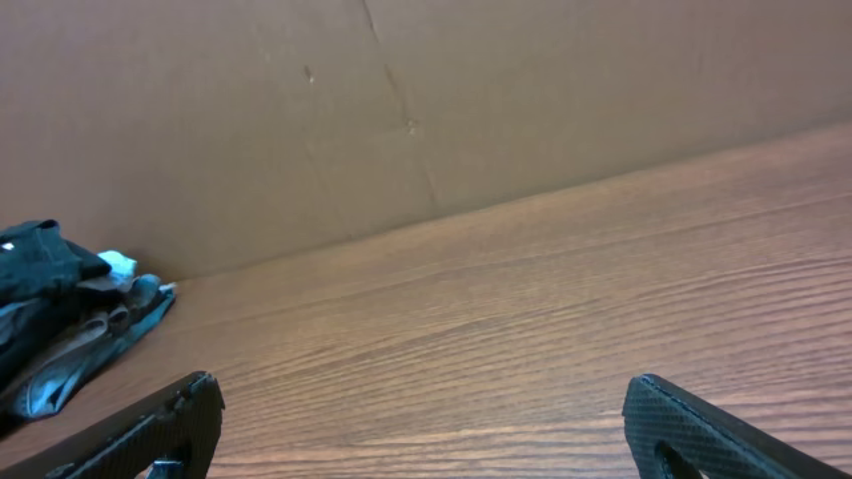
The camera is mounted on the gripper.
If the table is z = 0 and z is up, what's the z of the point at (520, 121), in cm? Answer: around 10.7 cm
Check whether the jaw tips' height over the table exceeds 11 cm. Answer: yes
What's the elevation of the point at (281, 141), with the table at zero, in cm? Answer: around 17.7 cm
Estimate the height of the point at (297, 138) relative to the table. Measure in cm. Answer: around 17.4 cm
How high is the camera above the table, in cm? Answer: around 25.5 cm
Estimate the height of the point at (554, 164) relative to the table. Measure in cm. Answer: around 3.5 cm
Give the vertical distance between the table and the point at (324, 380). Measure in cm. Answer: around 0.0 cm
